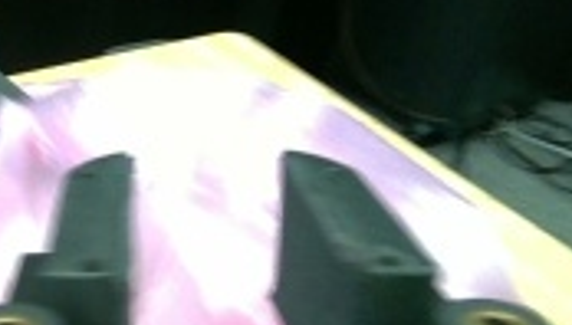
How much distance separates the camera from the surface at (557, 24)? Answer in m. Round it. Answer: About 1.98 metres.
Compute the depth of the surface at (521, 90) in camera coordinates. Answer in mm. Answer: Depth: 2069 millimetres.
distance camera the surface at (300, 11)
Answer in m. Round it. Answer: About 1.74 metres.
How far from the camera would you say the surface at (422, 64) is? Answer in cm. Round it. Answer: Its depth is about 179 centimetres.
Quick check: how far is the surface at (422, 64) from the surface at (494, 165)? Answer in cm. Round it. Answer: 37 centimetres or so.
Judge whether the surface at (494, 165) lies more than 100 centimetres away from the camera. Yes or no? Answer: yes
